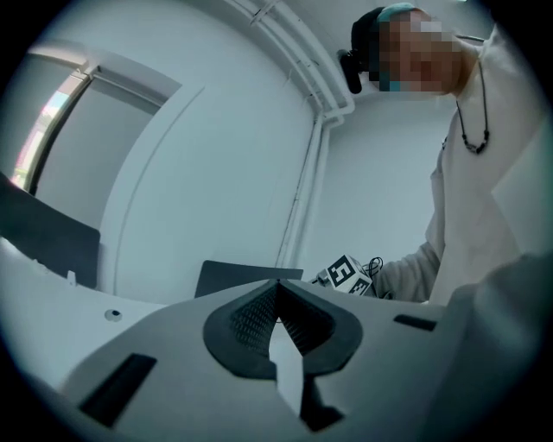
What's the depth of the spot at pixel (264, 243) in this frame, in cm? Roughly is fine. Approximately 93 cm.
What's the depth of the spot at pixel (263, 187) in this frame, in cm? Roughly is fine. Approximately 90 cm.
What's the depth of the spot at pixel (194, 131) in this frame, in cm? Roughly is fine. Approximately 53 cm.
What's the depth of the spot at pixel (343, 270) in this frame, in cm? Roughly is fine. Approximately 23 cm.
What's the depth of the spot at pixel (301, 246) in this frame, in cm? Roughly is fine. Approximately 111 cm.
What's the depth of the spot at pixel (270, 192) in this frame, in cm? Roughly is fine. Approximately 94 cm.
